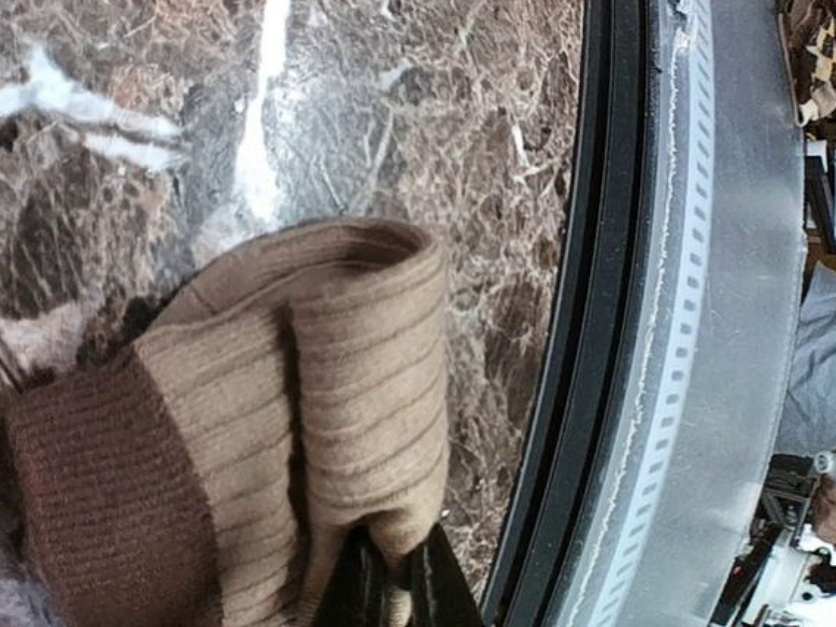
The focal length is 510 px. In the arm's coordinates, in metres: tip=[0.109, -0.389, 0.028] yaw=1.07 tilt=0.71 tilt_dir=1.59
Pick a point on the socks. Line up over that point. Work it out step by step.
Socks: at (296, 392)
Going straight down, the gripper lands at: (347, 504)
Offset right in the picture ≈ -0.018 m
Offset up in the picture ≈ 0.035 m
Picture right, in the arm's axes = (cos(yaw), sin(yaw)) = (cos(1.07), sin(1.07)) = (0.480, 0.877)
Picture up, in the arm's axes = (-sin(yaw), cos(yaw)) = (-0.877, 0.480)
Move = offset right × picture right + offset up × picture up = -0.018 × (0.480, 0.877) + 0.035 × (-0.877, 0.480) = (-0.039, 0.001) m
Target = tip + move = (0.109, -0.389) + (-0.039, 0.001) = (0.070, -0.388) m
Length of the move = √((-0.039)² + 0.001²) = 0.039 m
Lined up before the move (within 0.02 m)? 0.039 ≥ 0.02, so no
